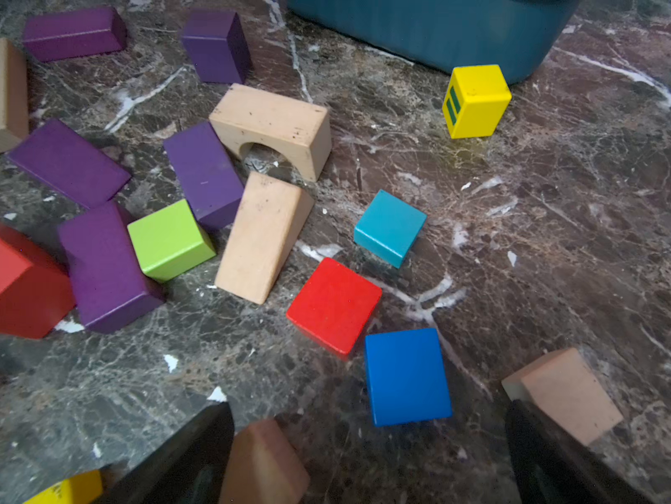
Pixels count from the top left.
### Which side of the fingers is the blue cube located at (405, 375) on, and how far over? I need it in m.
0.015 m right

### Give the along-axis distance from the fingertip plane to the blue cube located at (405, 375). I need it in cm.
1.4 cm

